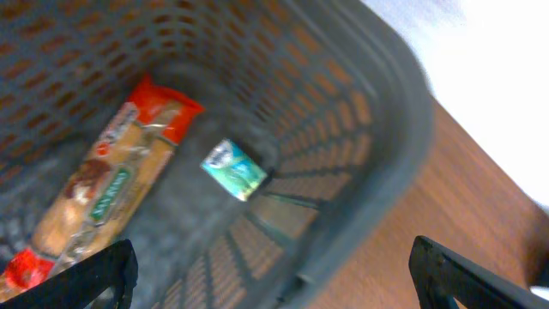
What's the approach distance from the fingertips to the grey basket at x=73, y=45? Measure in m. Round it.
0.22 m
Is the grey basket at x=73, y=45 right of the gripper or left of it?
left
